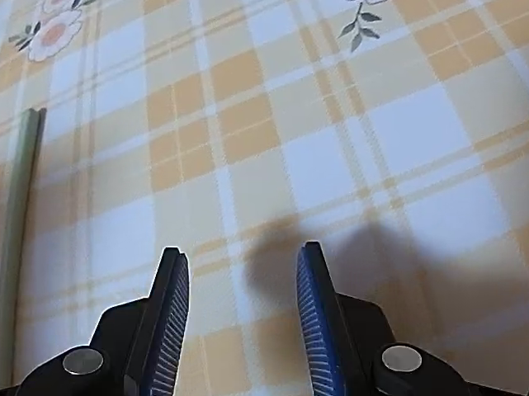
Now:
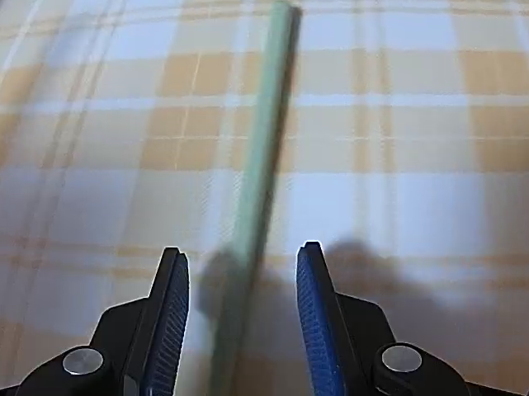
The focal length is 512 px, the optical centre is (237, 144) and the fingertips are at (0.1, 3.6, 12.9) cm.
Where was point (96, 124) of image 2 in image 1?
out of view
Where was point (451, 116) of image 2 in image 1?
[135, 156]
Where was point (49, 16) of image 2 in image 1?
out of view
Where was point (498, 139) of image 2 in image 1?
[167, 161]
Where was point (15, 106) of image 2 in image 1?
out of view
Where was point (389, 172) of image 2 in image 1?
[89, 218]
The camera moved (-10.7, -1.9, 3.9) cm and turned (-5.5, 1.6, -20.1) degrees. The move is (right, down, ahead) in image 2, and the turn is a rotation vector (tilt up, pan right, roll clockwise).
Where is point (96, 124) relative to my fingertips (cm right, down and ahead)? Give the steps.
Match in image 1: out of view, so can't triangulate
Depth by eye ≈ 17.4 cm
Right of the camera = (x − centre x) × depth ÷ focal length = (96 − 237) × 17.4 ÷ 512 = -4.8 cm
Down from the camera = (y − centre y) × depth ÷ focal length = (124 − 144) × 17.4 ÷ 512 = -0.7 cm
Offset = (right, down, depth) − fingertips = (-4.8, -0.7, 17.4) − (0.1, 3.6, 12.9) = (-4.9, -4.3, 4.5) cm
Between the fingers? no
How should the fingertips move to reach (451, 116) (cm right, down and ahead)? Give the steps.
Match in image 1: (135, 156)
Lens distortion: significant, but it mostly cancels in the depth
Without the rotation = (135, 156) rotated by (5.5, -1.6, 20.1) degrees = (130, 69)
Disparity in x = 130 − 451 = -321 px
Pixels from centre = 130 − 237 = -107 px
Depth = (focal length × move right − pixels from centre × move ahead) ÷ disparity = (512 × (-10.7) − (-107) × 3.9) ÷ (-321) = (-5478.4 − (-417.3)) ÷ (-321) = -5061.1 ÷ (-321) = 15.8 cm
Right of the camera ≈ 7.1 cm
Down from the camera ≈ -0.9 cm
Offset = (right, down, depth) − fingertips = (7.1, -0.9, 15.8) − (0.1, 3.6, 12.9) = (7.0, -4.5, 2.9) cm
Between the fingers? no
